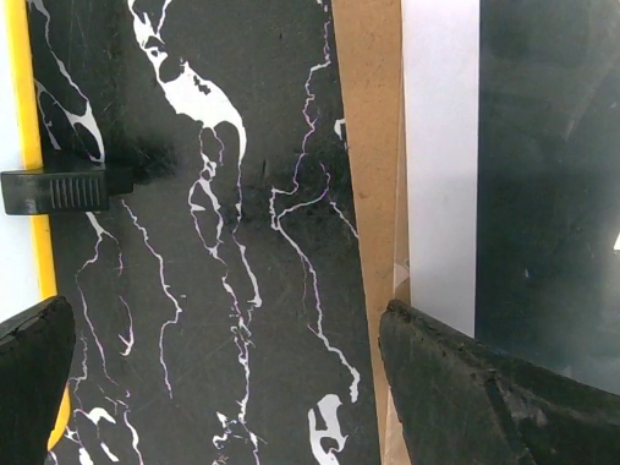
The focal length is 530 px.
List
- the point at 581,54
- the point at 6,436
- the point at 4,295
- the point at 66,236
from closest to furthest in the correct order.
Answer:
1. the point at 6,436
2. the point at 581,54
3. the point at 4,295
4. the point at 66,236

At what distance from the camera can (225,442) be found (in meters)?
0.201

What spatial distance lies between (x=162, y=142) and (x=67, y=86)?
0.041m

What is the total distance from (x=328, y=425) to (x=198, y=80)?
0.121m

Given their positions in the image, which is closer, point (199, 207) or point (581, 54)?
point (581, 54)

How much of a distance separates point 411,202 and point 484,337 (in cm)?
4.1

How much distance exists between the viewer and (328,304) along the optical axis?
16.6 cm

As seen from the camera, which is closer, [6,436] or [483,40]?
[6,436]

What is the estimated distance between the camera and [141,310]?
19.5 centimetres

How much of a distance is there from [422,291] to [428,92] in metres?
0.053

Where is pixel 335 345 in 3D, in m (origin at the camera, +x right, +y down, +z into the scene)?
(0.008, 0.036, 0.170)

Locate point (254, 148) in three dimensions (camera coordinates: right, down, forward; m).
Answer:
(-0.017, -0.025, 0.158)

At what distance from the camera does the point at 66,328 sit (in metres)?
0.135

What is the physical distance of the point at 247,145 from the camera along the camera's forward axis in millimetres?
158

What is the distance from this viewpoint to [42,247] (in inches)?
6.62

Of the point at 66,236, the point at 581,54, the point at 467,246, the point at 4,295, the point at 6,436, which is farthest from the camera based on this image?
the point at 66,236

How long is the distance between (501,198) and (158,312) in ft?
0.404

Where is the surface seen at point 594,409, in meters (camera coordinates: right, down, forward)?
(0.039, 0.025, 0.078)

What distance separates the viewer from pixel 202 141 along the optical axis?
163mm

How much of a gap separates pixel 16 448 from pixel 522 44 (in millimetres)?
139

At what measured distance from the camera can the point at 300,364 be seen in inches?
6.97

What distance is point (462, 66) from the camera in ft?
0.422
